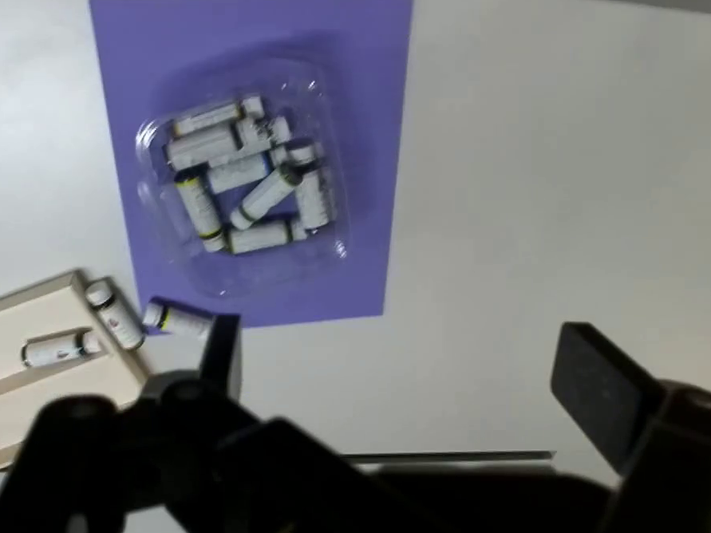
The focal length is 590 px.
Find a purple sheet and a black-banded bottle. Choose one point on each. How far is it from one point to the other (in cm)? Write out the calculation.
Purple sheet: pixel (373, 246), depth ≈ 60.2 cm
Black-banded bottle: pixel (57, 349), depth ≈ 58.4 cm
Difference across the image ≈ 33.3 cm
Depth difference = 60.2 - 58.4 = 1.8 cm
Total distance = sqrt(difference across the image^2 + depth difference^2) = sqrt(33.3^2 + 1.8^2) = 33.3 cm
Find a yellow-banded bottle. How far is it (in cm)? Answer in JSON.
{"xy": [177, 320], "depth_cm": 58.9}
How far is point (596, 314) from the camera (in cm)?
70.3
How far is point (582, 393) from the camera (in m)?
0.145
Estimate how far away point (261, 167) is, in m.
0.513
